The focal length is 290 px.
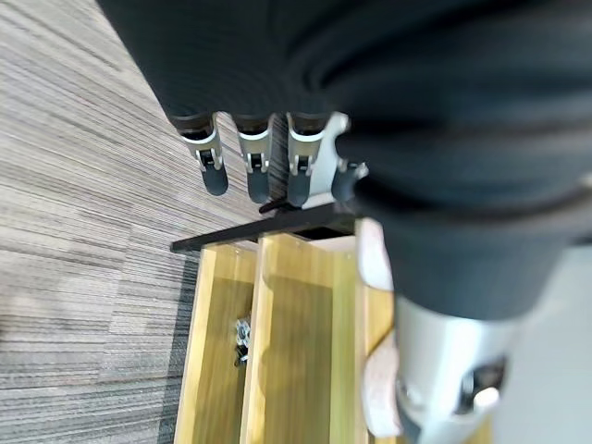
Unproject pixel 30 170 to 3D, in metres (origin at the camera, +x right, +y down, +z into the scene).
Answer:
(-0.463, -0.119, 0.488)

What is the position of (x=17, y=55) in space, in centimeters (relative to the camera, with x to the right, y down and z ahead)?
(-49.2, -32.0, 48.4)

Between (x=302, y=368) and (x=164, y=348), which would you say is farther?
(x=164, y=348)

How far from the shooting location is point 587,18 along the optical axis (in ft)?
0.119

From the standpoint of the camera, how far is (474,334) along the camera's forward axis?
0.071 meters

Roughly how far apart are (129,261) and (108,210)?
108 millimetres

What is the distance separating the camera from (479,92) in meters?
0.044

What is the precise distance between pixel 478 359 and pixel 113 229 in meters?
0.656

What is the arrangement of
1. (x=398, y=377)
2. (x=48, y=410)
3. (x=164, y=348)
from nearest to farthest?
1. (x=398, y=377)
2. (x=48, y=410)
3. (x=164, y=348)

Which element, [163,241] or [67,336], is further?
[163,241]

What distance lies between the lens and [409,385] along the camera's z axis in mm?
92

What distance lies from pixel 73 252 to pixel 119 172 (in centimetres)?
18.1

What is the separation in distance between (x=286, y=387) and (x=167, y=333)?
0.308 metres

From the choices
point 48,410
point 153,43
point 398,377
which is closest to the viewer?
point 153,43

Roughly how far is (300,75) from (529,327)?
0.506 m

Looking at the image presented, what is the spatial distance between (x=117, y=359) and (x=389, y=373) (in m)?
0.519

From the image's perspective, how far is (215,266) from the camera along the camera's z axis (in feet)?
2.039

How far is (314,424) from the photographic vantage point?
20.95 inches

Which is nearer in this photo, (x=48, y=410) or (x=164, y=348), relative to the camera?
(x=48, y=410)

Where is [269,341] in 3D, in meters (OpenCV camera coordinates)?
(-0.052, 0.167, 0.471)

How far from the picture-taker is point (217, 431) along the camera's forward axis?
0.584 m

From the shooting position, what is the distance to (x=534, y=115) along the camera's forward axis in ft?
0.143

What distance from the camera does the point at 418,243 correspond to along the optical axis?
2.54 inches
